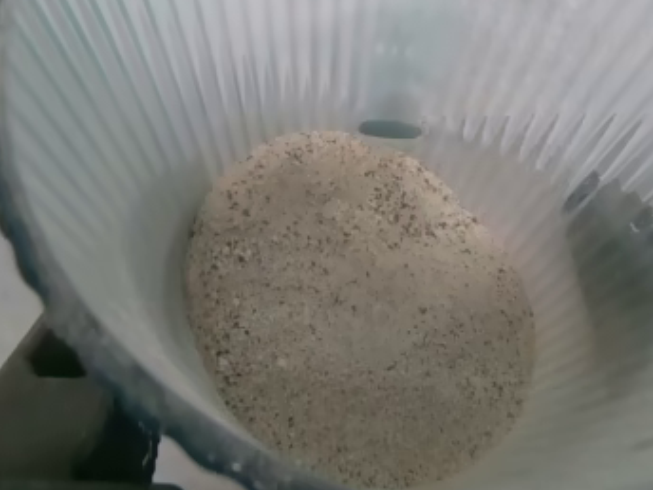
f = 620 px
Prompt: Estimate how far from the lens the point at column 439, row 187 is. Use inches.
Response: 6.3 inches

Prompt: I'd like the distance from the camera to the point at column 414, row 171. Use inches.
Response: 6.3 inches

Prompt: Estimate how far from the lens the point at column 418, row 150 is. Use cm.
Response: 16.0 centimetres

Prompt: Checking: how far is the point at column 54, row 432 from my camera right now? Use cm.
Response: 7.5 centimetres

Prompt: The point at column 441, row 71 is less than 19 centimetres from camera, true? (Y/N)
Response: Y

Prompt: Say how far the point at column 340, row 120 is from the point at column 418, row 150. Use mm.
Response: 22 millimetres

